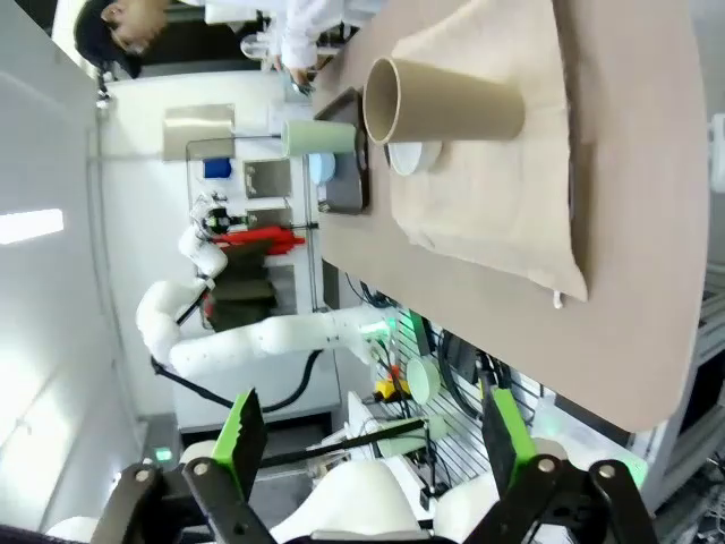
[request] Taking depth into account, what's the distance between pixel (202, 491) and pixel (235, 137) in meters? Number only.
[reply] 4.36
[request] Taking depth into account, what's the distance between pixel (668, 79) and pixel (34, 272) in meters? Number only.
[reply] 3.06
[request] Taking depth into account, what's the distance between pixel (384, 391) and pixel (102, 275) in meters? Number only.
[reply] 3.56
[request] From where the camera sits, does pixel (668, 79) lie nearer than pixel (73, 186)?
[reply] yes
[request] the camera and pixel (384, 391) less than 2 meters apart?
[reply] yes
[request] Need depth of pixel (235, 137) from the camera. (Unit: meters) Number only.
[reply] 3.93
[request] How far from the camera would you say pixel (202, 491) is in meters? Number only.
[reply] 0.08
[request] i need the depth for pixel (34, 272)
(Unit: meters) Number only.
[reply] 2.08
